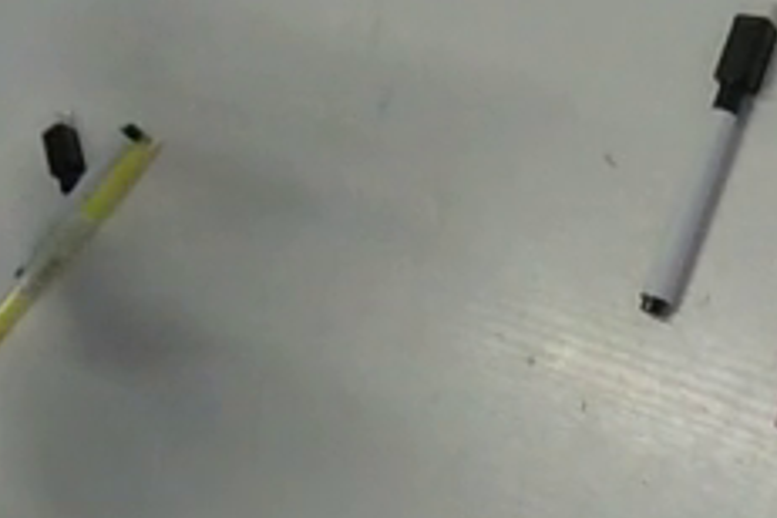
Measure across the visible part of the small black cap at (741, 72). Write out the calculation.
Real size ≈ 3.3 cm
Edges: (728, 112), (760, 17)
Size in pixels = √((760 − 728)² + (112 − 17)²) = 100 px
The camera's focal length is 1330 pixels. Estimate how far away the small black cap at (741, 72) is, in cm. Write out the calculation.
Distance = focal length × real size ÷ size in pixels = 1330 × 3.3 ÷ 100 = 43.9 cm
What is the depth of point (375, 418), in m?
0.488
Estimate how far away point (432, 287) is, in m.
0.489
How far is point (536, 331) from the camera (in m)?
0.462
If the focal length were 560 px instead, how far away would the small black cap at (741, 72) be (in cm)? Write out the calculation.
Distance = focal length × real size ÷ size in pixels = 560 × 3.3 ÷ 100 = 18.5 cm
